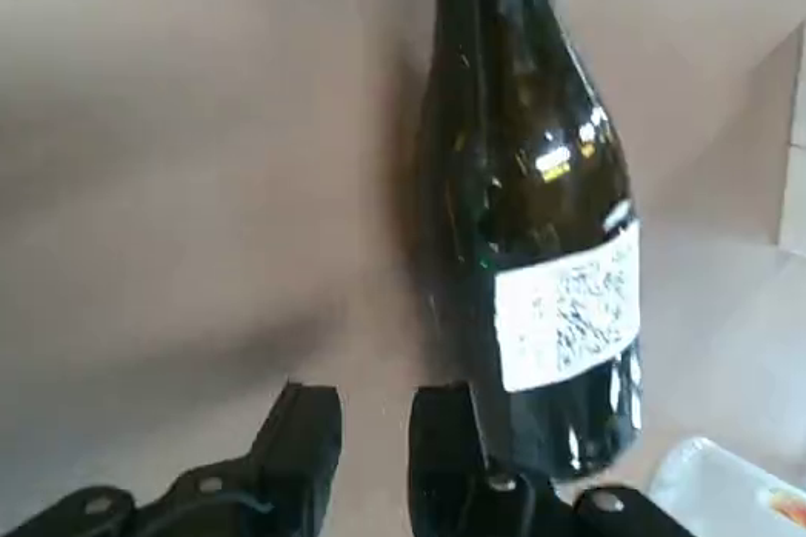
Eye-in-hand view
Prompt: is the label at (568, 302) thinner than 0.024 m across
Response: No

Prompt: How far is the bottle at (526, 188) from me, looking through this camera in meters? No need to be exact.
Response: 0.20

